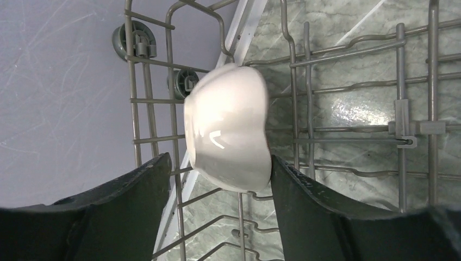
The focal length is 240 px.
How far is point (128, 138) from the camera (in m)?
0.250
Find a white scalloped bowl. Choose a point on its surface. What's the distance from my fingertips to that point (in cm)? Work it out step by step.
Where the fingertips would meet: at (220, 159), depth ≈ 14.9 cm
White scalloped bowl: at (226, 103), depth ≈ 12.1 cm
Forward = object depth − fingertip depth = 12.1 − 14.9 = -2.8 cm
Right of the fingertips ≈ 0.4 cm
Down from the fingertips ≈ -3.2 cm
Straight-line distance = √(forward² + right² + down²) = √((-2.8)² + 0.4² + (-3.2)²) = 4.3 cm
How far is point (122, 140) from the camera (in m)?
0.247
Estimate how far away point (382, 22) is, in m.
0.152
